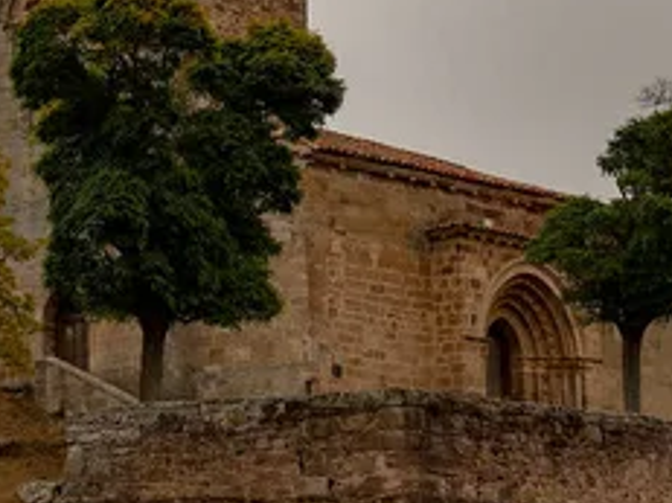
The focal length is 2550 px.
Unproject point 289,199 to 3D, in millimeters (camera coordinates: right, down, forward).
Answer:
(-709, -798, 38857)

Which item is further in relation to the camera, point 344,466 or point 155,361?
point 155,361

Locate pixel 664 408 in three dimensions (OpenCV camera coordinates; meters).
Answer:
(6.62, 3.16, 51.94)

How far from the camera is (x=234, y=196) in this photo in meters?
38.1

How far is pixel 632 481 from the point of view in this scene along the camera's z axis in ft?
109

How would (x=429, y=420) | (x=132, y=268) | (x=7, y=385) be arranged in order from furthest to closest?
1. (x=7, y=385)
2. (x=132, y=268)
3. (x=429, y=420)

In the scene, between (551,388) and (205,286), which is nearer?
(205,286)

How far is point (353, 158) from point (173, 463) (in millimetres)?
15339

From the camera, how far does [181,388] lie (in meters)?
44.0

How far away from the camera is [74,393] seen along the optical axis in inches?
1660

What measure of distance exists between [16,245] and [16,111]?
17.8m

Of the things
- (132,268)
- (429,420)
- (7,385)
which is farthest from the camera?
(7,385)

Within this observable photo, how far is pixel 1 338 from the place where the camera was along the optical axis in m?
29.6

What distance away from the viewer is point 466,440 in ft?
101

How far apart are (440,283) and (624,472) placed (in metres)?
14.5

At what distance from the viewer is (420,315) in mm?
47159

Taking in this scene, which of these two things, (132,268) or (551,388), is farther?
(551,388)

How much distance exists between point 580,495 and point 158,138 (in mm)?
9344

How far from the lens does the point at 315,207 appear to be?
45667mm

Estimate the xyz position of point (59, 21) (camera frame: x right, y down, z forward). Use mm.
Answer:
(-4165, -3460, 38174)

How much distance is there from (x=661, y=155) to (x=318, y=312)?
26.7 feet

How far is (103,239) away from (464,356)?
11809 millimetres

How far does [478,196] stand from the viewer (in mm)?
48910
